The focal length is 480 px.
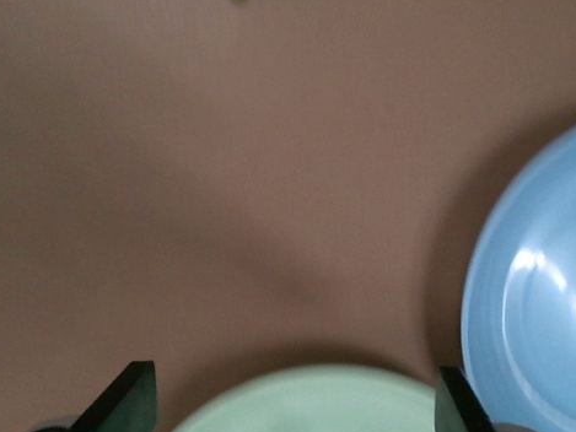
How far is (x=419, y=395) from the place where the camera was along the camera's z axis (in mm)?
224

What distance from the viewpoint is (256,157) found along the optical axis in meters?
0.23

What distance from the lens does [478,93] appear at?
22.5 cm

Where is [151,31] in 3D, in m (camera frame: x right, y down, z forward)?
(-0.064, -0.088, 0.229)

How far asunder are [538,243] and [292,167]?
0.414 feet

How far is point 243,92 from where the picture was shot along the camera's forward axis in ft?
0.75

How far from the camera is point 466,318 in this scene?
21.3 cm

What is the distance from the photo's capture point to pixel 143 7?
229 millimetres

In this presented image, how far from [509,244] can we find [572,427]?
0.10 metres

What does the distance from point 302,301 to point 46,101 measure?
15.6 centimetres

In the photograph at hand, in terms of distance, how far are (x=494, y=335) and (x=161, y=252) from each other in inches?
6.51

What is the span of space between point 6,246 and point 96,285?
0.05 metres

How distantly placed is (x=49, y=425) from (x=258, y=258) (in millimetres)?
129

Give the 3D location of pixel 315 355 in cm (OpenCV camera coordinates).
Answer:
(1.4, 6.9, 23.8)

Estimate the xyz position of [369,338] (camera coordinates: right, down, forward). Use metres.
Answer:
(0.041, 0.061, 0.236)

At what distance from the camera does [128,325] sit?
0.790ft

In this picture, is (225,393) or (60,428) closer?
(60,428)

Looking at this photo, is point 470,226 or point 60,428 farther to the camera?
point 470,226

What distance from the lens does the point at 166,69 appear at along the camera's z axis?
23.0cm

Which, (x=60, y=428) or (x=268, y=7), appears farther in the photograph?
(x=268, y=7)

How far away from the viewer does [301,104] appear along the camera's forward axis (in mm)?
229
